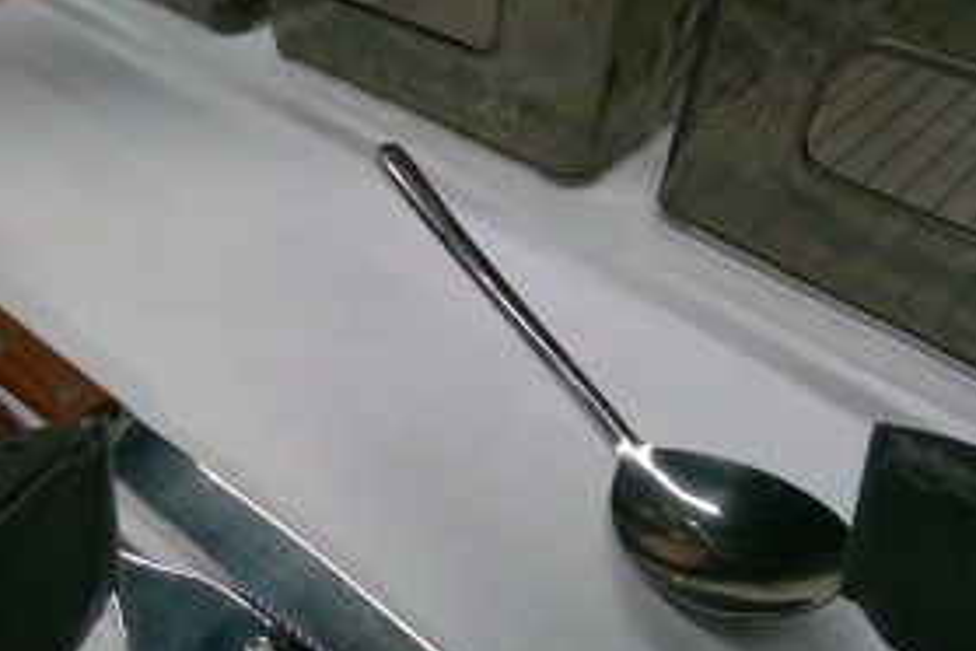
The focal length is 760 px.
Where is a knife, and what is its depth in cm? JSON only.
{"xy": [295, 586], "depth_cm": 14.6}
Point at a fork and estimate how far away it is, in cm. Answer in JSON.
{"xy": [204, 638], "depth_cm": 14.0}
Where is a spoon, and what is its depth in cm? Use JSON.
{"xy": [732, 540], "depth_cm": 14.0}
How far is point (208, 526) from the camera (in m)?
0.155
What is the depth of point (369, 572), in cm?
14.9
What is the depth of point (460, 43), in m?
0.230
